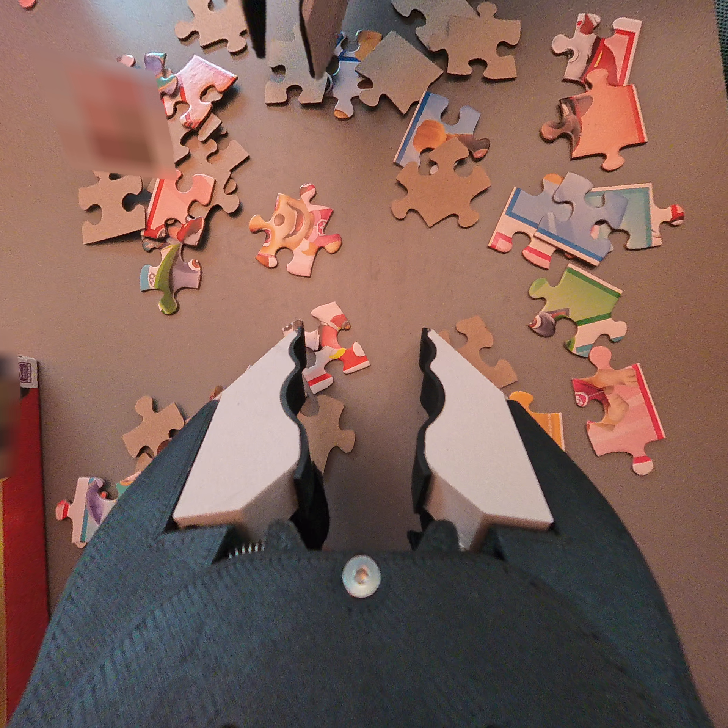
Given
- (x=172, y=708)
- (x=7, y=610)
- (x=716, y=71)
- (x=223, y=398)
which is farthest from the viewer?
(x=716, y=71)

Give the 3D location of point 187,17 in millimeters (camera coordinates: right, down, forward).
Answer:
(-104, -206, 181)

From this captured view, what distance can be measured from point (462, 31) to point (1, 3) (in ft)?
0.924

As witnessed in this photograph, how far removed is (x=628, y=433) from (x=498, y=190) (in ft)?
0.459

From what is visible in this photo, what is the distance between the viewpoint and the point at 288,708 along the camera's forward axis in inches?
1.47

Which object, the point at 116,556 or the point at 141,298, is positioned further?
the point at 141,298

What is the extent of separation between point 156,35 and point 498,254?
239 mm

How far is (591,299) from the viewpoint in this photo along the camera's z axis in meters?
0.155

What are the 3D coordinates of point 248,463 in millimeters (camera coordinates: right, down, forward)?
(-27, 23, 72)

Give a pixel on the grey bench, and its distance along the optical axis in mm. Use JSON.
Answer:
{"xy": [378, 275], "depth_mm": 163}

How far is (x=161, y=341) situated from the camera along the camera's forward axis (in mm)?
167

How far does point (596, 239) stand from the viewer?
156 millimetres

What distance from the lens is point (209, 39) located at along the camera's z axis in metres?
0.178

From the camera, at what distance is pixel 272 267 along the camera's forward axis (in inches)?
6.52

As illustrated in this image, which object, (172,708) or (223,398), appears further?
(223,398)

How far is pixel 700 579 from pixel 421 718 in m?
0.193

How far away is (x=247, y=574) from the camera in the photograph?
4.9 centimetres

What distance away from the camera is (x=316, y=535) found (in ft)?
0.496
